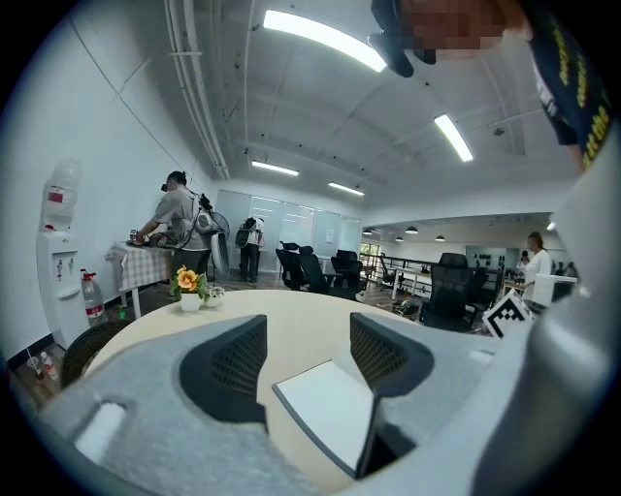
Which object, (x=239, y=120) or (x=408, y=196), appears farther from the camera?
(x=408, y=196)

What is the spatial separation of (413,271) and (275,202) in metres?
4.26

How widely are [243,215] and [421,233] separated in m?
7.68

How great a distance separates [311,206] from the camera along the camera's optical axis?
197.98 inches

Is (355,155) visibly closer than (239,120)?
No

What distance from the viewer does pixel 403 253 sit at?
606.6 centimetres

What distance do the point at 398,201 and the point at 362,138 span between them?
7.965 feet

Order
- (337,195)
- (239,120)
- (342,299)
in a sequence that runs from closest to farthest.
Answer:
(342,299) < (239,120) < (337,195)

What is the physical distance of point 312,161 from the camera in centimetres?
389.4

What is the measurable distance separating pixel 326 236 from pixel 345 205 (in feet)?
4.89

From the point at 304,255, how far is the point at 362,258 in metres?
4.29

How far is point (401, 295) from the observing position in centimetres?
342.8

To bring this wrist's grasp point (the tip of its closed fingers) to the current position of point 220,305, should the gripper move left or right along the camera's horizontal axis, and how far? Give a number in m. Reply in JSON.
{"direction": "left", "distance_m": 0.340}

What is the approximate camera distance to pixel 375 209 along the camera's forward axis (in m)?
5.22

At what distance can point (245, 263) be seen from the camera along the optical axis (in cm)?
333.3

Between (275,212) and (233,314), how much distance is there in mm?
4405

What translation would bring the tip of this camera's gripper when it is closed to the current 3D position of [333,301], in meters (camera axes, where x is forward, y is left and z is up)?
(0.616, -0.116, -0.245)

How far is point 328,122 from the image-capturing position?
104.71 inches

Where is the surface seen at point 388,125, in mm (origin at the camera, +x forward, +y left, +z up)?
(2366, -1679, 2533)

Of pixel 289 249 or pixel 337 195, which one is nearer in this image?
pixel 289 249

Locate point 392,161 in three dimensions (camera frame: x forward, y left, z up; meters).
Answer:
(3.571, -2.404, 2.416)

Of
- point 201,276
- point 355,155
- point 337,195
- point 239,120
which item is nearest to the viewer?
point 201,276

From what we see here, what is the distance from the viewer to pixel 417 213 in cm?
364.6

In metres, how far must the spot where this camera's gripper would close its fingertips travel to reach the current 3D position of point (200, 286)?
0.47

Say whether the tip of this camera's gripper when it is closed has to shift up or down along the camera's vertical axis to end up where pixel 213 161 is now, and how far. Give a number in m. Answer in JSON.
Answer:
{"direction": "up", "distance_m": 2.000}

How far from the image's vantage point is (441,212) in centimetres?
297.6

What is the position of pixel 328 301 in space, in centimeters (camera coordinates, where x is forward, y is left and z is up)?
(71.5, -9.7, -29.4)
